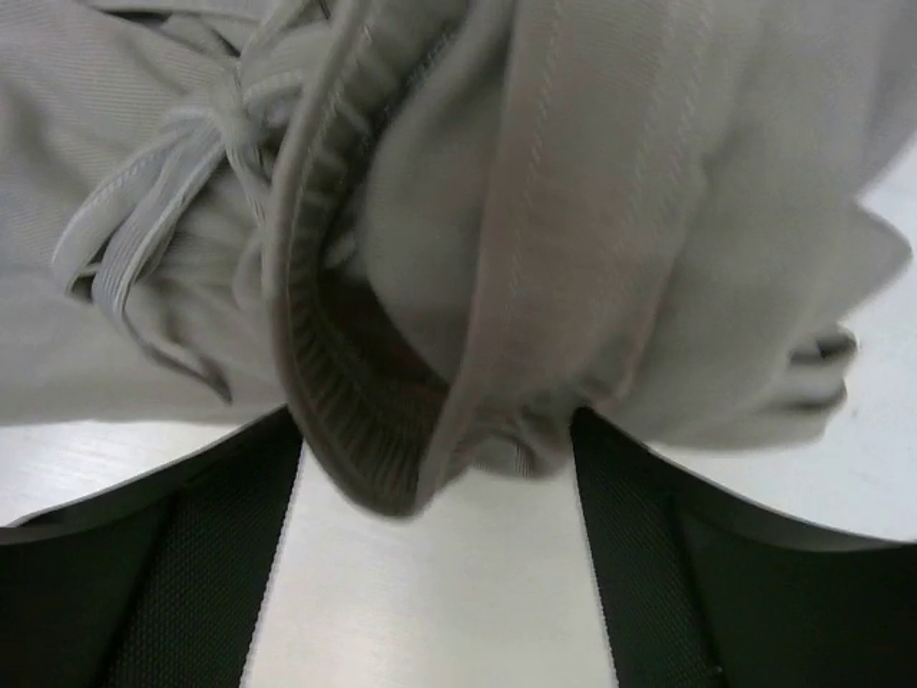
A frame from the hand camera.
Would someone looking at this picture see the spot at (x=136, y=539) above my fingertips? no
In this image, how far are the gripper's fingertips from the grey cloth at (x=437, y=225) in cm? 5.6 cm
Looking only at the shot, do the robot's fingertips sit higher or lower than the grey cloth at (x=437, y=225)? lower
